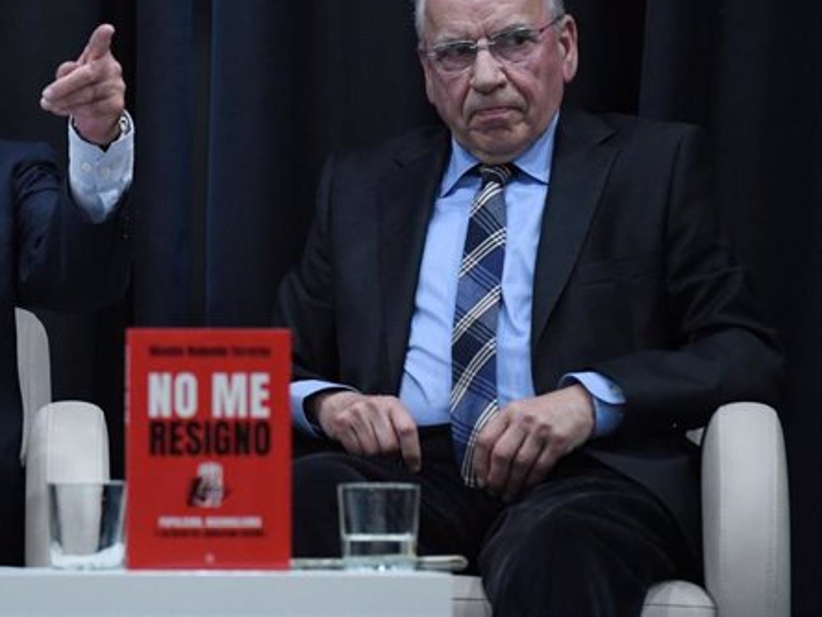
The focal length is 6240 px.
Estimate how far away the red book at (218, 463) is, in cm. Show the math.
Edges: (207, 329), (207, 569)
True size ~ 23.2 cm
Apparent size = 569 - 329 = 240 px
Distance from the camera = focal length * true size / apparent size = 6240 * 23.2 / 240 = 603.2 cm
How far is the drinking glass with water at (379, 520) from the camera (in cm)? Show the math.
Edges: (378, 482), (378, 569)
True size ~ 8.5 cm
Apparent size = 569 - 482 = 87 px
Distance from the camera = focal length * true size / apparent size = 6240 * 8.5 / 87 = 609.7 cm
